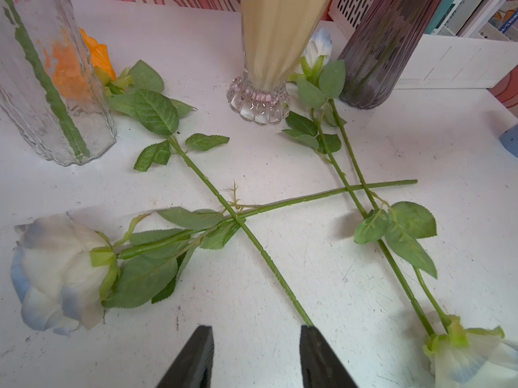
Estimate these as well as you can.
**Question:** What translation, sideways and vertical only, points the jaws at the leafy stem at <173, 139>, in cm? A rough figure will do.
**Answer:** 9 left; 3 up

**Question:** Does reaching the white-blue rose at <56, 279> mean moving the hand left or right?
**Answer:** left

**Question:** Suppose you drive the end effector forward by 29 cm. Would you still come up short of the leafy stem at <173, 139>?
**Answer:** No

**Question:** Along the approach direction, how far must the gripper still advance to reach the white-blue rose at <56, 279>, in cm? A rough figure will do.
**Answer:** 4

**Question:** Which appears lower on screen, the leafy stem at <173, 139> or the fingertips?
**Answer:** The fingertips

